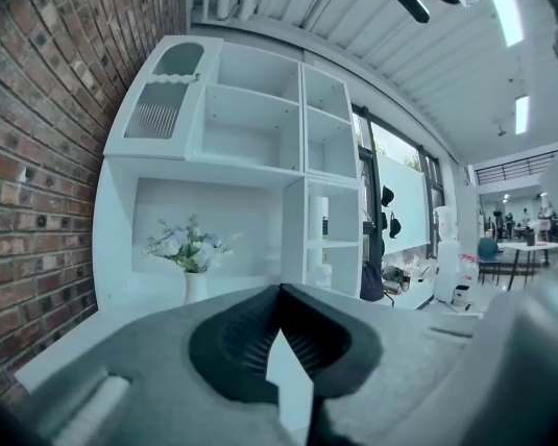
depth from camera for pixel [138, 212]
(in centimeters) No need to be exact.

Its depth is about 59 cm.

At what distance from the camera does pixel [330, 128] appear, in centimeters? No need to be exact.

Close to 70 cm.

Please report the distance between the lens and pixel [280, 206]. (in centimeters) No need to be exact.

Pixel [280, 206] sits about 84 cm away.

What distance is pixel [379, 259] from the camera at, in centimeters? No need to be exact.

149 cm from the camera.

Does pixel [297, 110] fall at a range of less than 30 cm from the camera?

Nope.

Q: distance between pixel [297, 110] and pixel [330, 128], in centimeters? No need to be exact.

roughly 23 cm

